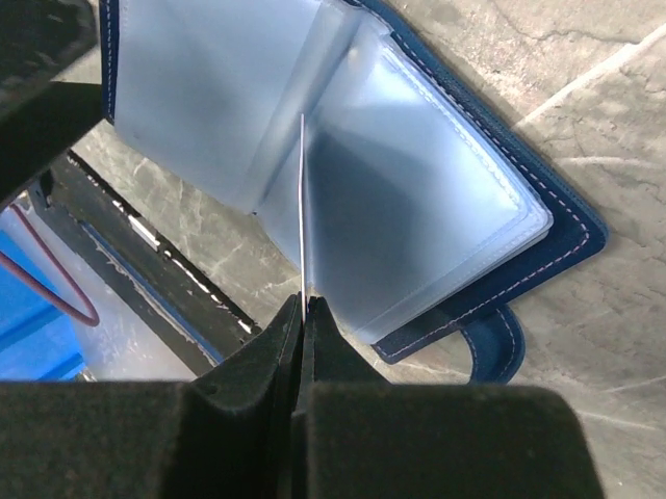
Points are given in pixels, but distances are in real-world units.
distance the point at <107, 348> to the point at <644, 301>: 21.1 inches
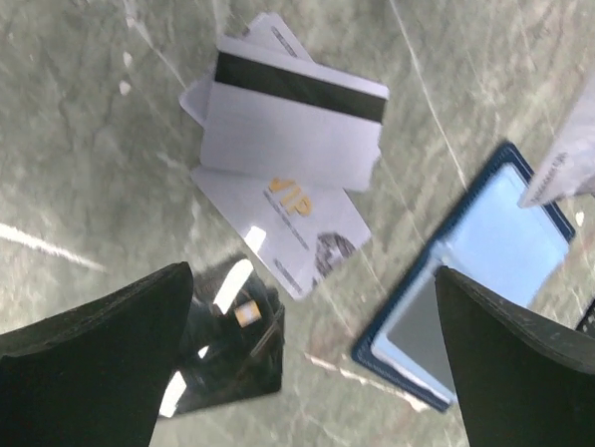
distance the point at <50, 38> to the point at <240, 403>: 7.3 inches
